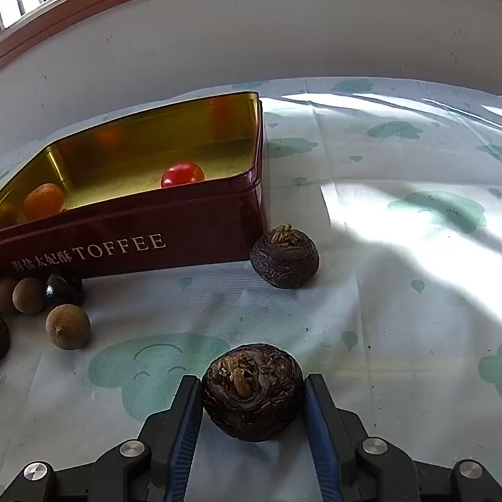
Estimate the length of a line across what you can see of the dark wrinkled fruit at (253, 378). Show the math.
Physical size ~ 3.5 cm
Opposite edges: (253, 344), (253, 441)
Apparent size = 441 - 344 = 97 px
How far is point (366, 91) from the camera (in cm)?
37.7
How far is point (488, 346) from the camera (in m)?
0.122
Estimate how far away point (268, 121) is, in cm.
32.1
